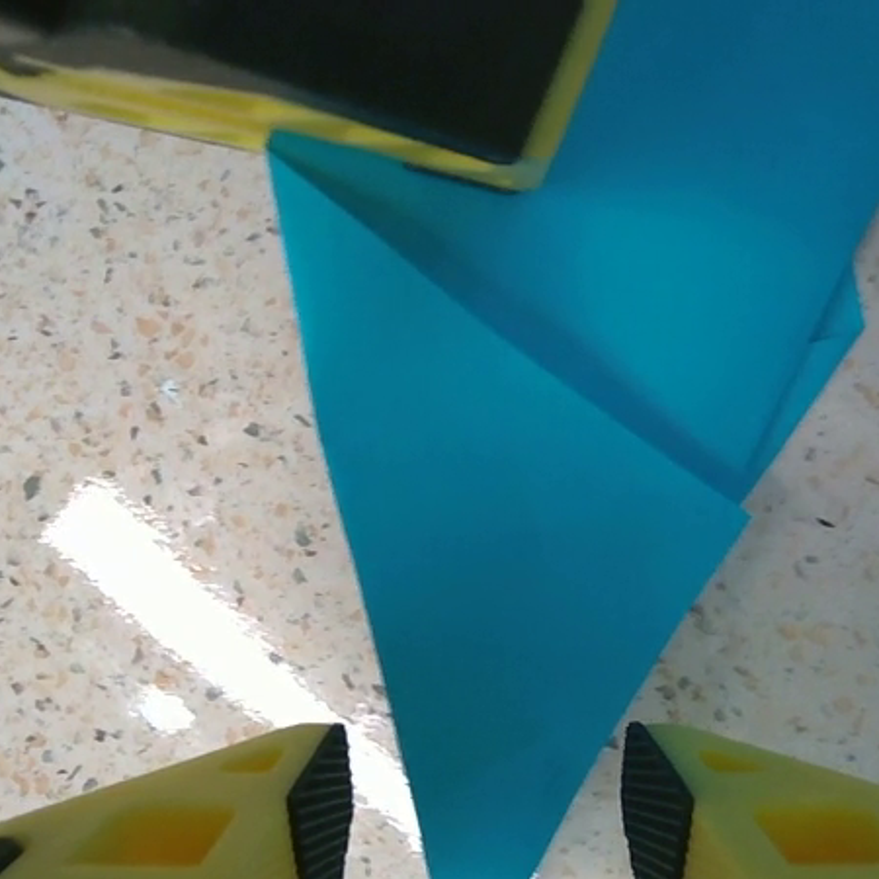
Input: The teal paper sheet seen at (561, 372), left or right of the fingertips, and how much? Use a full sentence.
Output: The TCP must translate sideways to align with the teal paper sheet seen at (561, 372), by 1.3 centimetres right.
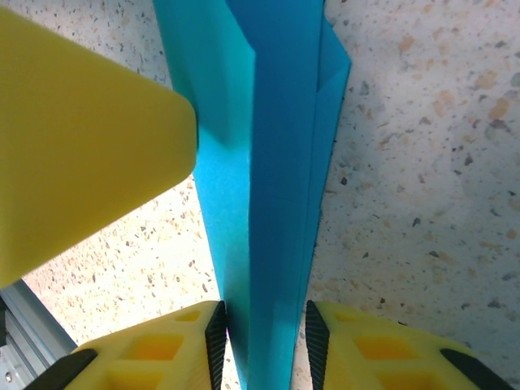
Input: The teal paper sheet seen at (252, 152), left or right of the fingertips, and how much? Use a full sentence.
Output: The TCP must translate sideways to align with the teal paper sheet seen at (252, 152), by 0.4 centimetres left.
